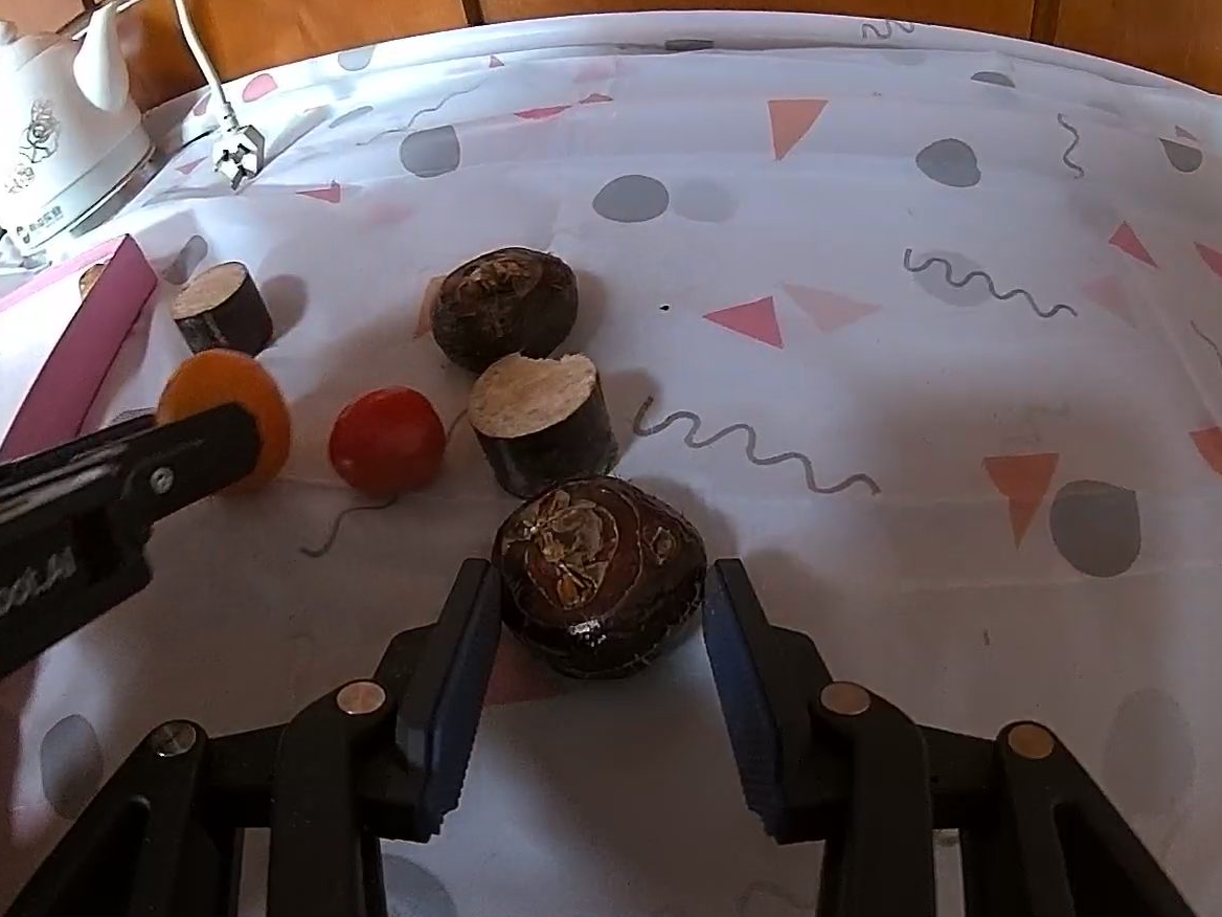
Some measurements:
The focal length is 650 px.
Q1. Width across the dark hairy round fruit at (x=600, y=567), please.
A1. 4.0 cm

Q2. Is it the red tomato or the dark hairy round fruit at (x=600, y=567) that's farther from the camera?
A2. the red tomato

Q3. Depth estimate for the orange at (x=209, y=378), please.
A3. 14.8 cm

